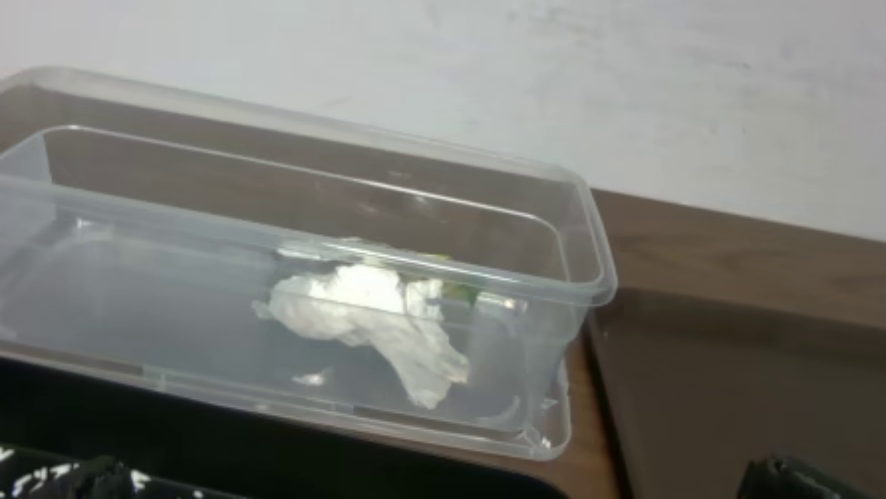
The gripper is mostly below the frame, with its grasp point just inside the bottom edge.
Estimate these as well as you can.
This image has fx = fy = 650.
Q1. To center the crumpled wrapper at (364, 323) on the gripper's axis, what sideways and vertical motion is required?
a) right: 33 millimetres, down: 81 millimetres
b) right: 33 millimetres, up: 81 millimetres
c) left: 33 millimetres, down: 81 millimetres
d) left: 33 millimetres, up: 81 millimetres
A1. c

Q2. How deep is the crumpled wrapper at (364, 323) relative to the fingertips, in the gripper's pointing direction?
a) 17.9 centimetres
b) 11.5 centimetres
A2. a

